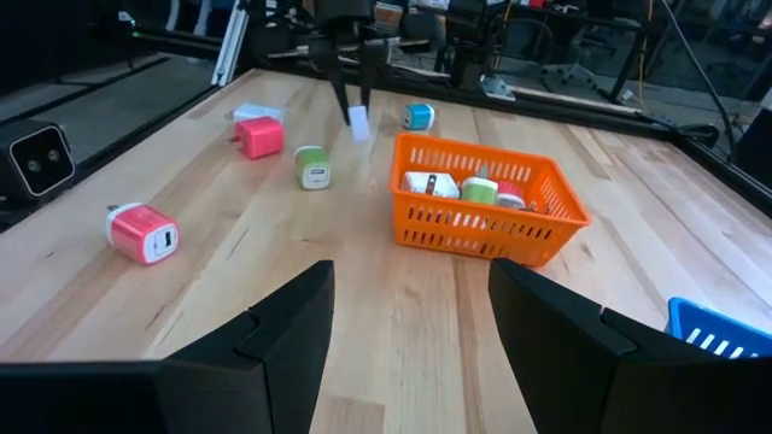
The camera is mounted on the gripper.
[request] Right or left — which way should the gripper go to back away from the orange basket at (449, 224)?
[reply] left
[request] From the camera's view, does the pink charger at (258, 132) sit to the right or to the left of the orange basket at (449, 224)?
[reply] left
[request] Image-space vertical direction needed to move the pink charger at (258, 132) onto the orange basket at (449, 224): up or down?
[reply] down
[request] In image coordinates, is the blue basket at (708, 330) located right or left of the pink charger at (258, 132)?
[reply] right
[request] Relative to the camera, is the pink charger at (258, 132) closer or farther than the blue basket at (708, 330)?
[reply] farther
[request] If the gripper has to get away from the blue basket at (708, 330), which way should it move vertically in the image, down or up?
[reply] up
